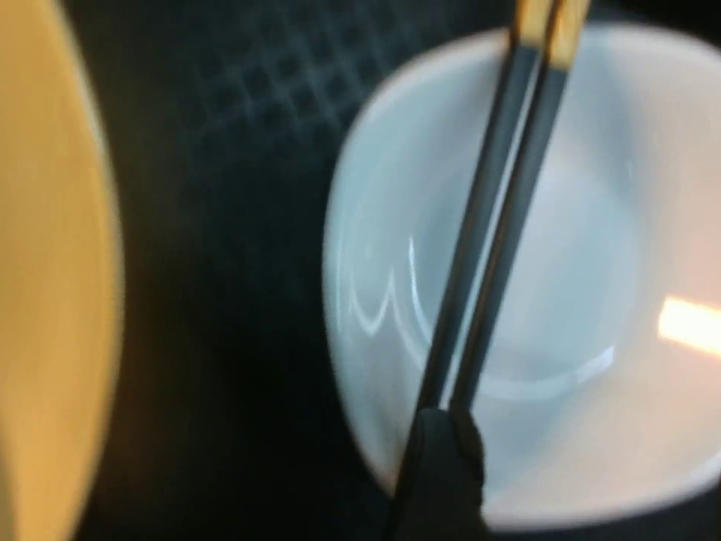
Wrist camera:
Query: Compute the depth of the spot at (619, 43) in camera coordinates. Roughly is fine. Tell me briefly.
Result: Estimated at 0.19 m.
Query: How long would a straight line from the spot at (619, 43) to the spot at (142, 434) be? Roughly is fine. Tell me briefly.
Result: 0.18 m
Query: Estimate the camera's range to the spot at (142, 434). Roughly is fine. Tell me briefly.
Result: About 0.21 m from the camera.
Query: Could you estimate how far the spot at (266, 212) is from the camera? Roughly is fine. Tell me briefly.
Result: 0.21 m or so.
